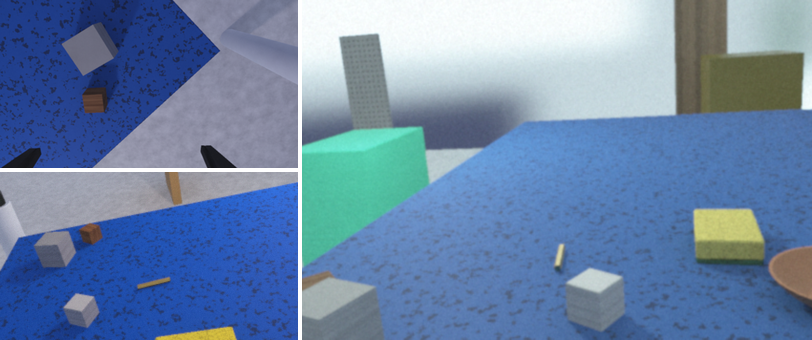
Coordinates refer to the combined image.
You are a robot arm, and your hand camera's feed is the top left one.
Compute the norm of the vector from the block seen at (94, 100) to the cube seen at (91, 48).
Approximately 10.0 centimeters

Could you check which is nearer to the camera, the block seen at (94, 100) or the cube seen at (91, 48)?
The cube

Calculate the distance from point (83, 160) to point (111, 95).
Approximately 16.9 centimeters

I want to know how far point (72, 5) is from the camera.
Approximately 38.3 centimeters

From where this photo was taken, how far away is point (260, 98)?
Approximately 124.1 centimeters

How far from the camera would you say point (21, 9) is?
Approximately 38.5 centimeters

How far away from the viewer does point (58, 126) sit?
Approximately 46.0 centimeters

Which has the larger depth value, point (111, 95) or point (197, 164)?
Point (197, 164)

